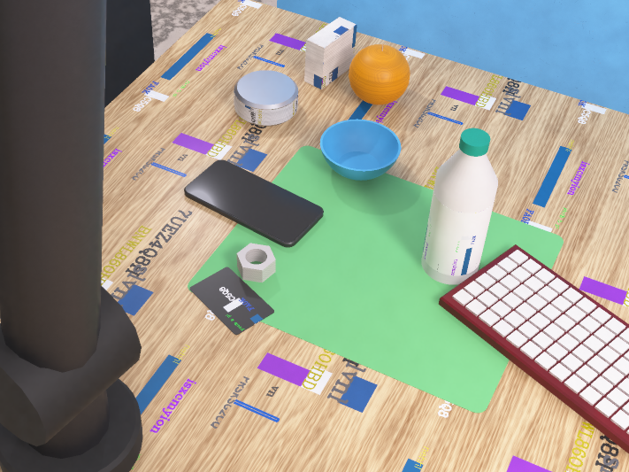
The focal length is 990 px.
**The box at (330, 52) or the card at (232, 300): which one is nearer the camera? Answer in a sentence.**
The card is closer to the camera.

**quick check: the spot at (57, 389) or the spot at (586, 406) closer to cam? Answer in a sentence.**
The spot at (57, 389) sits closer.

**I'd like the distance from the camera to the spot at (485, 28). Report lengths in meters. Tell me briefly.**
1.595 m from the camera.

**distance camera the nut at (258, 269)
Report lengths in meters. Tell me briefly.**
Around 1.089 m.

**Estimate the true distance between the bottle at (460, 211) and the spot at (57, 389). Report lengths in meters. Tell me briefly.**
About 0.456 m.

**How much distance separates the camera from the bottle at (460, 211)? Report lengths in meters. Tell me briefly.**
1.036 m, roughly.

